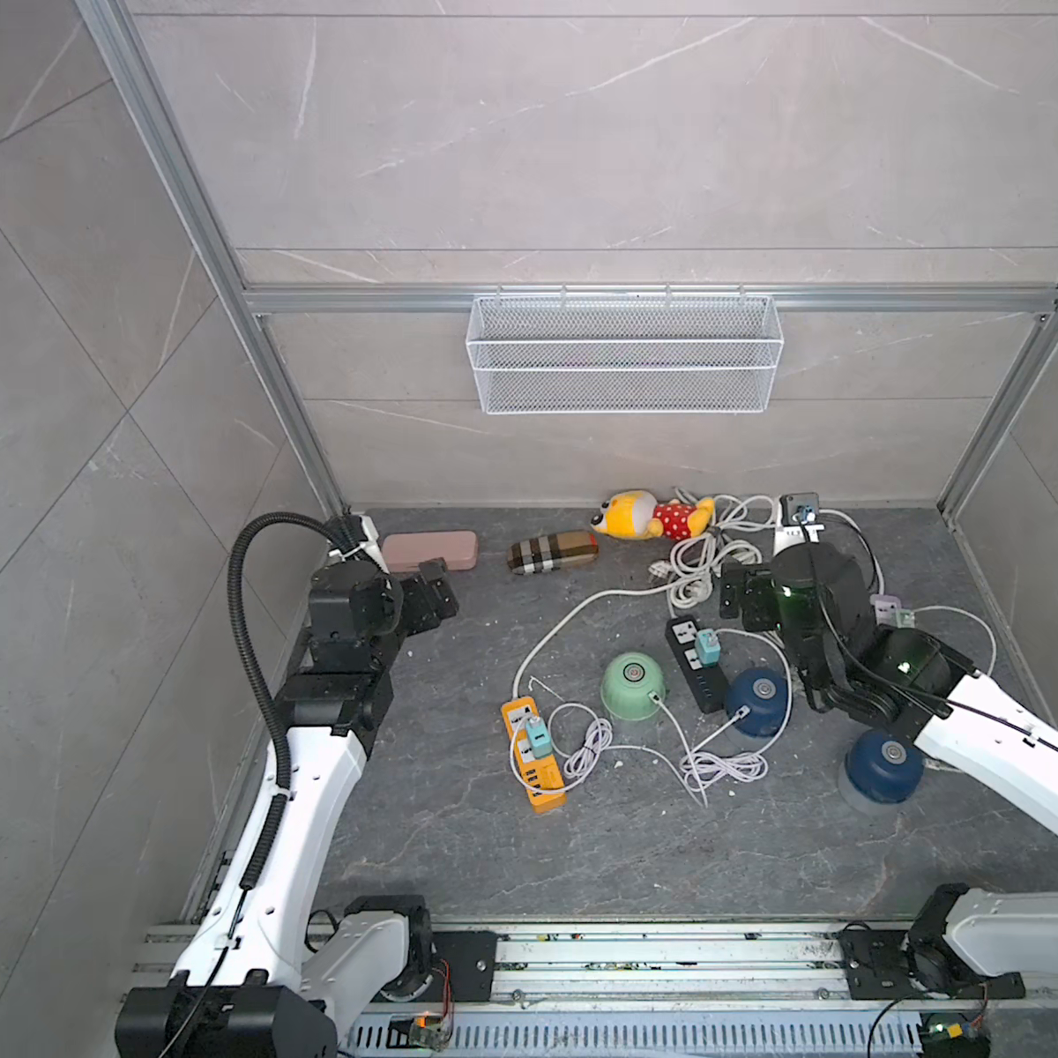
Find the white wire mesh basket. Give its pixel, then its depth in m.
(556, 363), 0.901 m
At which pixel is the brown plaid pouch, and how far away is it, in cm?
(544, 555), 112.3 cm
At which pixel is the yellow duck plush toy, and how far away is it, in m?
(635, 512), 1.115 m
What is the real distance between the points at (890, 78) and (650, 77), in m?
0.281
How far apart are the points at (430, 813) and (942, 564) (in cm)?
94.4
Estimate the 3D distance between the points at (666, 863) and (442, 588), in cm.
46.0
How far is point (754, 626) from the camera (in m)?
0.663
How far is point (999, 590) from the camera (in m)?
1.165
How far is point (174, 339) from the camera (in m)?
0.811
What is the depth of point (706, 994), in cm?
74.3
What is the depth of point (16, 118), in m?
0.604
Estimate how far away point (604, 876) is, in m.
0.821
